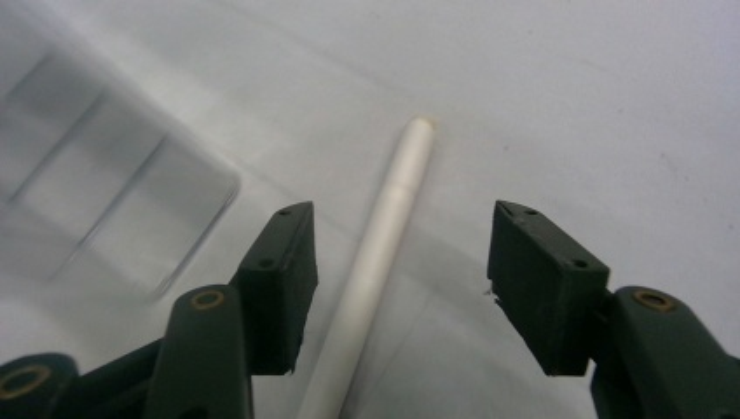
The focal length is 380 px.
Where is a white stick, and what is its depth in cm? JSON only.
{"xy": [353, 316], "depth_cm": 13.4}
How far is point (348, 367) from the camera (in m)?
0.129
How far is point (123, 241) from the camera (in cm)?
15.2
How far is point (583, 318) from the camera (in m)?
0.070
